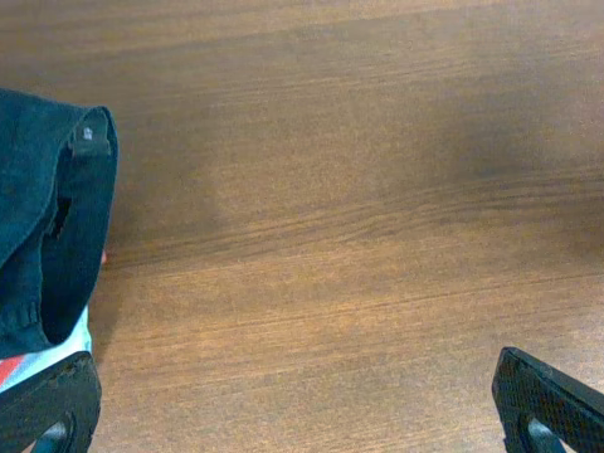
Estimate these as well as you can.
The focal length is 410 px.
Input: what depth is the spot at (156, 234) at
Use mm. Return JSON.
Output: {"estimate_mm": 375}
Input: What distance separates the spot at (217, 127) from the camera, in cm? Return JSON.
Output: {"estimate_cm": 42.2}
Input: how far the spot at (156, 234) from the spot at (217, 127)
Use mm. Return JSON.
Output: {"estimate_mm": 128}
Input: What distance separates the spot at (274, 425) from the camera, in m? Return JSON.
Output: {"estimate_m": 0.310}
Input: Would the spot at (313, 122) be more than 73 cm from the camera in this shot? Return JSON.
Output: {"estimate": false}
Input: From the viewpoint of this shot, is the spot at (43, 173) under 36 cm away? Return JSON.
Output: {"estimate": true}
